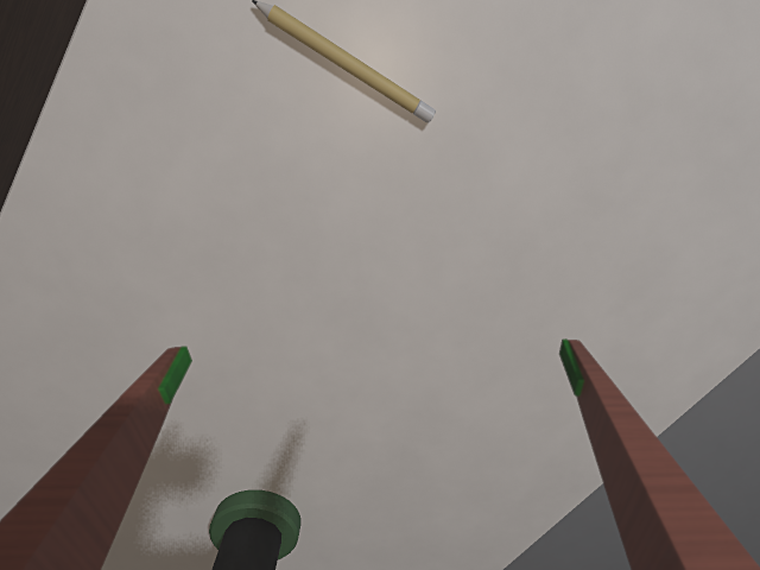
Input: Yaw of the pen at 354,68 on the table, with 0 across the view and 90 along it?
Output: Roughly 30 deg.
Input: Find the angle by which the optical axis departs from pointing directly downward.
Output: Roughly 25 deg.
